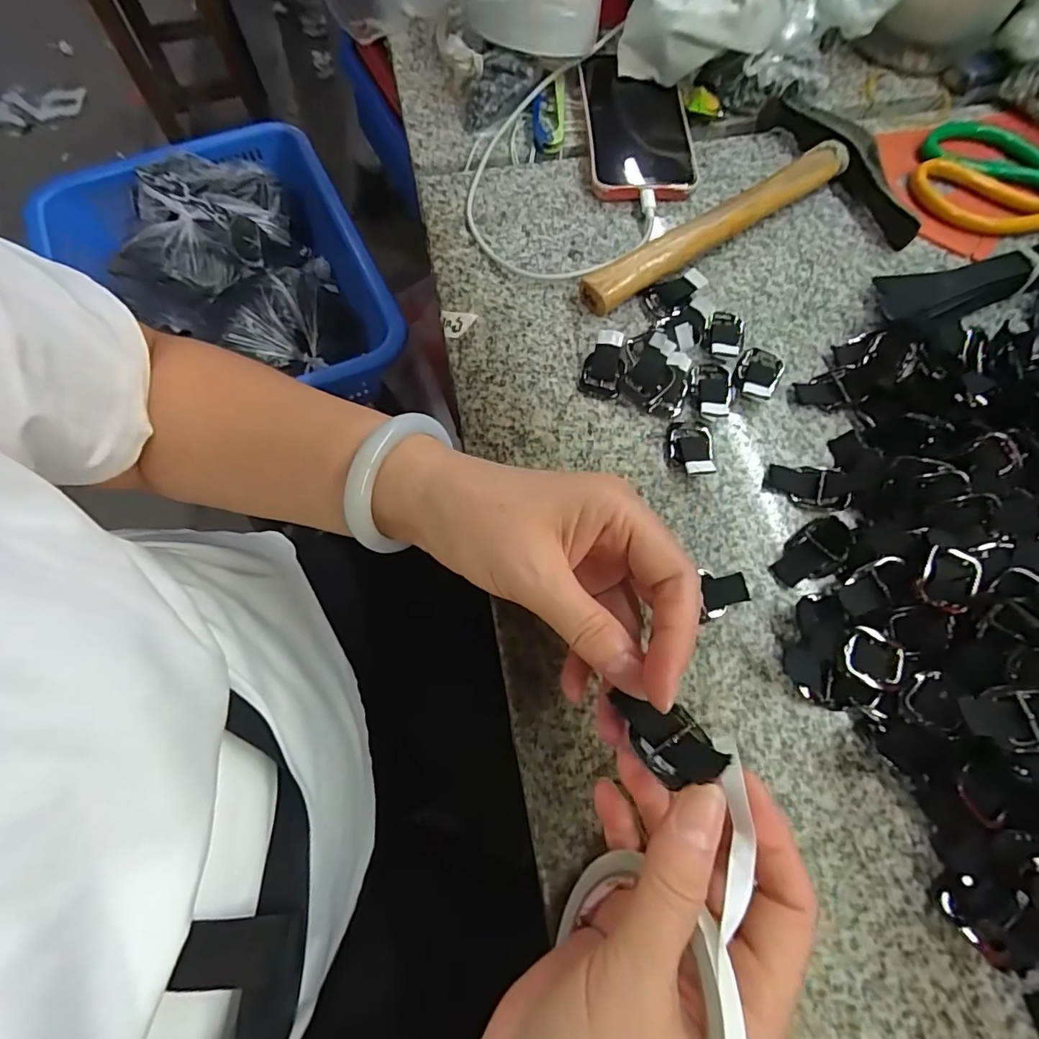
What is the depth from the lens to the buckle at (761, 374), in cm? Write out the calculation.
Opposite edges: (768, 351), (746, 397)
True size across the view ≈ 3.0 cm
Size in the image = √((768 − 746)² + (397 − 351)²) = 51 px
Focal length ≈ 530 px
Depth = focal length × true size ÷ size in the image = 530 × 3.0 ÷ 51 = 31.2 cm
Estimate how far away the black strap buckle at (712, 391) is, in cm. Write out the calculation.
Opposite edges: (712, 363), (712, 418)
True size across the view ≈ 3.3 cm
Size in the image = 418 − 363 = 55 px
Depth = focal length × true size ÷ size in the image = 530 × 3.3 ÷ 55 = 31.8 cm
